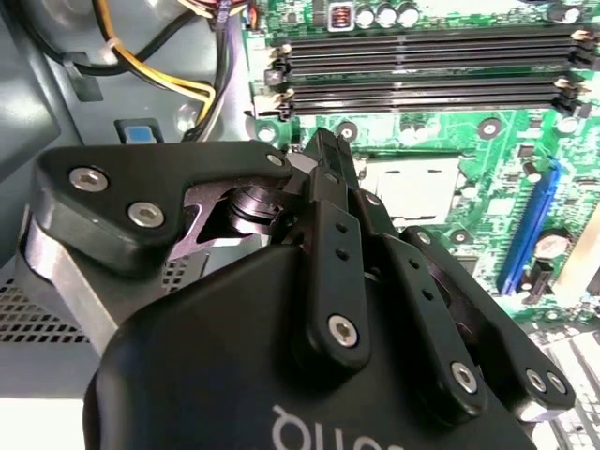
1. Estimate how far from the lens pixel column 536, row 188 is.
21.1 cm or so.
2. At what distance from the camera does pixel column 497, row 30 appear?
Its depth is about 16.2 cm.
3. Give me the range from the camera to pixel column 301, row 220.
Depth: 11.0 cm.
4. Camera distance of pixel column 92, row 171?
7.6 cm, roughly.
